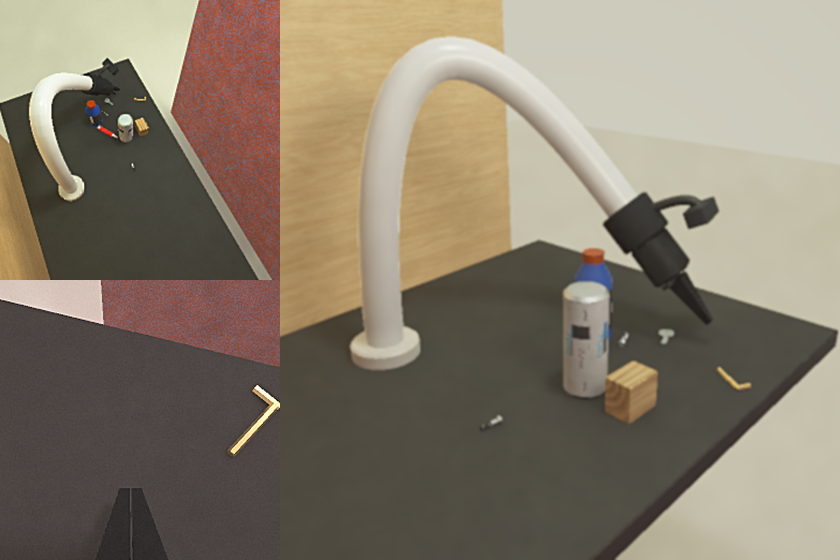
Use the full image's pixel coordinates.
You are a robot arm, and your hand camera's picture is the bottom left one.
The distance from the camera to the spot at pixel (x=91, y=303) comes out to 1.15 metres.
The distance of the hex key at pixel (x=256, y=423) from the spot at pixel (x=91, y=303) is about 1.10 metres.
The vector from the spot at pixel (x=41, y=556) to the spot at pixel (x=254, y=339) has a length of 0.64 metres.
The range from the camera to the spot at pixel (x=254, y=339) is 0.66 metres.
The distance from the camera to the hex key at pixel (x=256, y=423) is 0.19 metres.
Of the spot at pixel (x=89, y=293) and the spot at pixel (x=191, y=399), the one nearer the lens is the spot at pixel (x=191, y=399).
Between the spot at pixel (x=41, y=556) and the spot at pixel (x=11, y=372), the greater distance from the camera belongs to the spot at pixel (x=11, y=372).
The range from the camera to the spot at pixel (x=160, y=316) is 0.67 metres.
